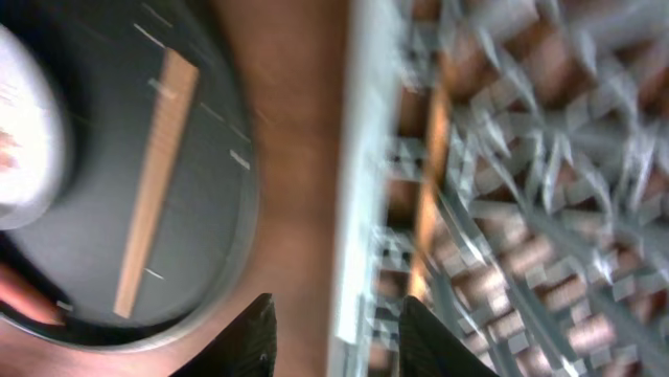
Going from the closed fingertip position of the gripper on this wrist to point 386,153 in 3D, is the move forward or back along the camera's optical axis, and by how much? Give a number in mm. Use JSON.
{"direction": "forward", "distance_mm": 132}

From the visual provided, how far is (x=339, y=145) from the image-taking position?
0.808 ft

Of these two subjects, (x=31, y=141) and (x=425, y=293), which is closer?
(x=425, y=293)

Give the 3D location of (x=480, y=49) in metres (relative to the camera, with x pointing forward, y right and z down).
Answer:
(0.208, 0.092, -0.085)

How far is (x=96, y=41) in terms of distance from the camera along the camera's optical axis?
0.849 feet

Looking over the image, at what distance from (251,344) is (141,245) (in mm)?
273

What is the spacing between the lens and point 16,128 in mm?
286

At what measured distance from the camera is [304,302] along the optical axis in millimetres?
283

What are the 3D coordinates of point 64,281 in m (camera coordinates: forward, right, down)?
(0.326, -0.260, 0.091)

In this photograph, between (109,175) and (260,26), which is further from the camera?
(109,175)

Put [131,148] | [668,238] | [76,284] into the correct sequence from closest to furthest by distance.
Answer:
[668,238] → [131,148] → [76,284]

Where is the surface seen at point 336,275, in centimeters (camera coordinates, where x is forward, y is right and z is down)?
(27.2, 0.4, 7.1)

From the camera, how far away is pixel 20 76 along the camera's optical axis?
0.27 metres

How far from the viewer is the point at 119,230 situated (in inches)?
11.77

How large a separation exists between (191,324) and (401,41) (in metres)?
0.29

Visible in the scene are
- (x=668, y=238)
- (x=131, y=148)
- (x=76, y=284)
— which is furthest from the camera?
(x=76, y=284)

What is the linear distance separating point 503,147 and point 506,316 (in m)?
0.13

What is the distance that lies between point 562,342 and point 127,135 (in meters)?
0.32

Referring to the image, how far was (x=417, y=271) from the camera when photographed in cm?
23.2

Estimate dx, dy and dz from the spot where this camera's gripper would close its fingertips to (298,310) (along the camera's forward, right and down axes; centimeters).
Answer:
(19.1, -2.8, 6.9)

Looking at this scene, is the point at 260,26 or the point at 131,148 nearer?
the point at 260,26

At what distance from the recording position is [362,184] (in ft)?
0.48

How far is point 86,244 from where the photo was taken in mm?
310

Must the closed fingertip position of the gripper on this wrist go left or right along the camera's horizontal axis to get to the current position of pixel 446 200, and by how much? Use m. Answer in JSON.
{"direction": "right", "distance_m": 0.077}

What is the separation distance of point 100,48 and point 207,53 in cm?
9.1

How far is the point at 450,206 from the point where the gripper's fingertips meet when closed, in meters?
0.16

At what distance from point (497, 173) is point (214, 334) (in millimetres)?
274
